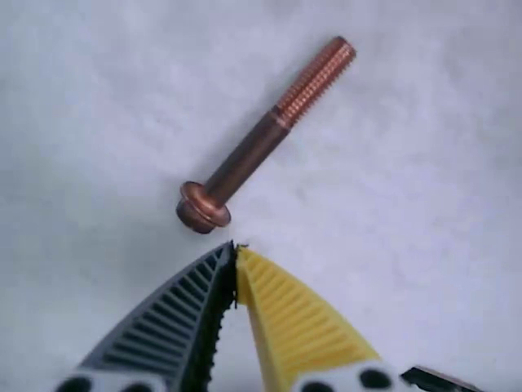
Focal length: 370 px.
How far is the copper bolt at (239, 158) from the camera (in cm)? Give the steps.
Real span ≈ 7.7 cm
Edges: (188, 226), (331, 39)
Span in the image = √((331 - 188)² + (226 - 39)²) = 235 px
Depth = focal length × real span / span in the image = 370 × 7.7 / 235 = 12.1 cm
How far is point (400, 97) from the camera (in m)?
0.12
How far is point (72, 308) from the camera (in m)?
0.15
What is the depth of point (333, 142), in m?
0.13
